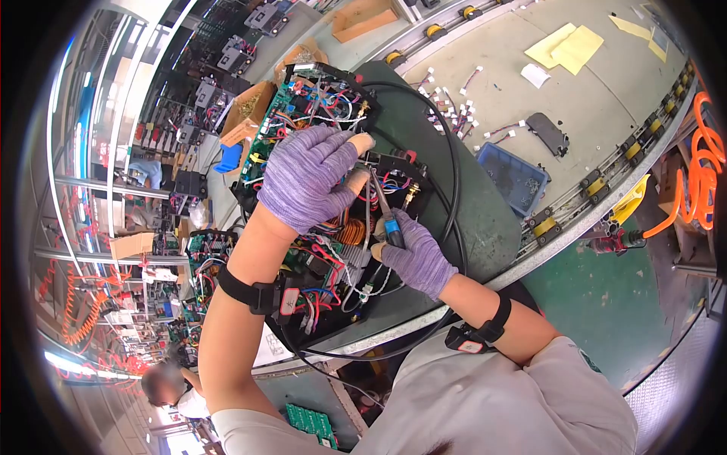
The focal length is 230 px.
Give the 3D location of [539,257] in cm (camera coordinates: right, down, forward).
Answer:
(26.8, 5.1, 31.4)

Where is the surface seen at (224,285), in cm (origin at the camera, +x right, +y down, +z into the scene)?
(-16.7, 6.4, 21.0)

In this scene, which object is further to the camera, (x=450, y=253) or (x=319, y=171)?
(x=450, y=253)

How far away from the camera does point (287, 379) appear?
0.609 m

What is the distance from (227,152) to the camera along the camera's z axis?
2.266 feet

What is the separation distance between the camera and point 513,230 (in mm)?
339

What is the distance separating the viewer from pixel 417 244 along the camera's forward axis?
0.278m

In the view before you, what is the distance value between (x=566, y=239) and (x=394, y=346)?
1.466 ft

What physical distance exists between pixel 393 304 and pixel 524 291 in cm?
30.7

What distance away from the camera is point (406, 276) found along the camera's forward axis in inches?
10.59

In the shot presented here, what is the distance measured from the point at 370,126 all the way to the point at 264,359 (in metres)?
0.846

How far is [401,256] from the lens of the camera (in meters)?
0.270

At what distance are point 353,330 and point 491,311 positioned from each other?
31.3 cm

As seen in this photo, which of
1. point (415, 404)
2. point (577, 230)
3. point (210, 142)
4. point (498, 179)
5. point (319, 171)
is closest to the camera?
point (319, 171)

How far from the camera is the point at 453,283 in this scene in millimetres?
271

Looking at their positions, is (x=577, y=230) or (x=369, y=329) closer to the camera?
(x=577, y=230)

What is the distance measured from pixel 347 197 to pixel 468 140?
362 millimetres

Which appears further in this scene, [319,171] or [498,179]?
[498,179]

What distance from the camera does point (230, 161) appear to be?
2.323ft

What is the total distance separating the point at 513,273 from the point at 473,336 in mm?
126

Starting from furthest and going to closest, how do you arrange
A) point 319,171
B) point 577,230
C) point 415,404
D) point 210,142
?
point 210,142 → point 577,230 → point 415,404 → point 319,171

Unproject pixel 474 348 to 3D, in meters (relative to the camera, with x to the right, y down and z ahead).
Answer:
(0.150, 0.185, 0.301)

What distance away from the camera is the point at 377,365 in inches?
33.15
